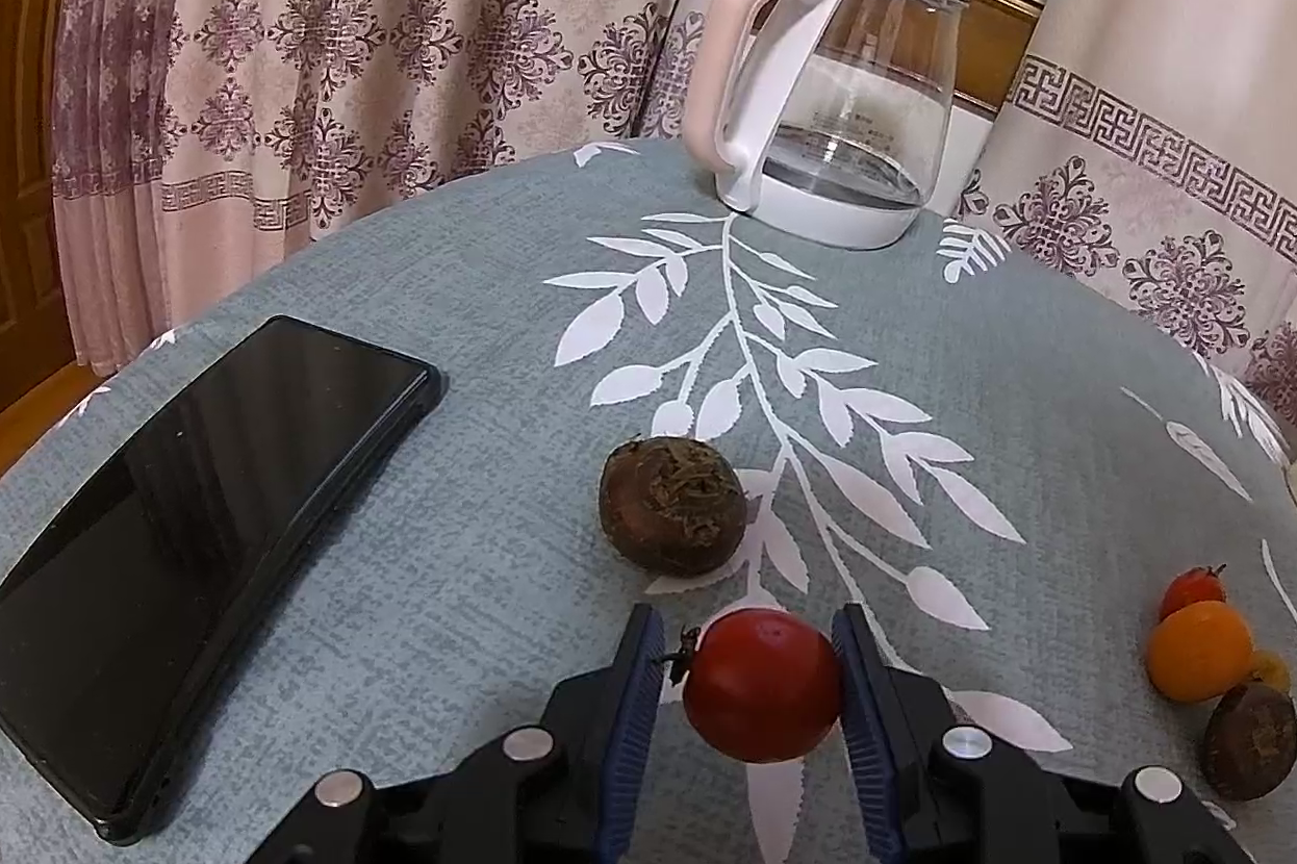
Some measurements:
If someone said the black phone at 266,452 is to the right of the brown round fruit at 671,499 in this photo, would they be right?
Answer:
no
For the shortest reach from an image edge to the black phone at 266,452, should the arm enter from the left or right edge?
Answer:
left
In a top-to-bottom list of what's in the photo, would the red tomato at 763,686 be placed after the brown round fruit at 671,499?
Answer:
yes
